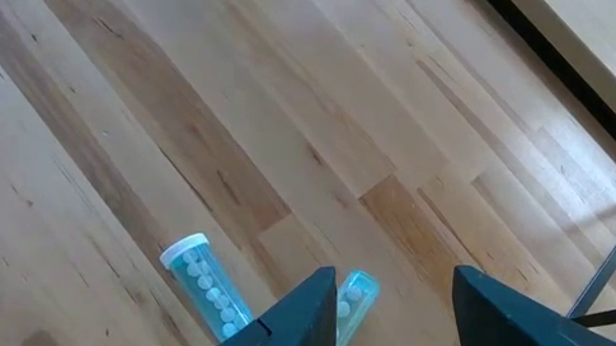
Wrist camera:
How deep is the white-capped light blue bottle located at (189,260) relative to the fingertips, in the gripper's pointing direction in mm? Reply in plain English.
The along-axis distance from the fingertips to the white-capped light blue bottle located at (189,260) works out to 106 mm.

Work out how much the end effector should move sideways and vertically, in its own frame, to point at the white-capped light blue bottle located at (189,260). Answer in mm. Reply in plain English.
The alignment correction needed for the white-capped light blue bottle located at (189,260) in the tool frame is 106 mm to the left and 49 mm down.

